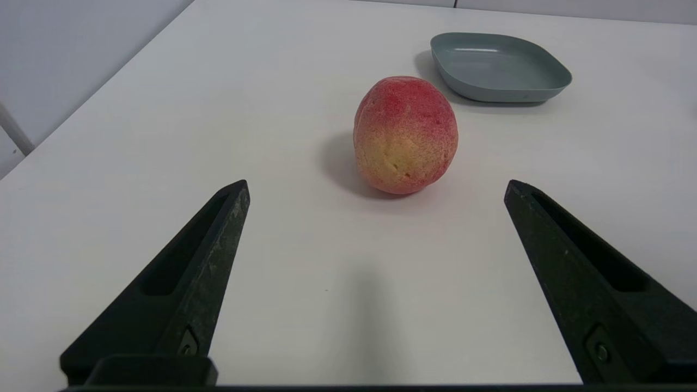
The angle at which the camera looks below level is 45 degrees.
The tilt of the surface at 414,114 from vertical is 53 degrees.
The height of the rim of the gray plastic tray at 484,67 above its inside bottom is 0.02 m.
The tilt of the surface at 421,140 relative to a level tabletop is 57 degrees.
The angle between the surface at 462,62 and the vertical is 80 degrees.
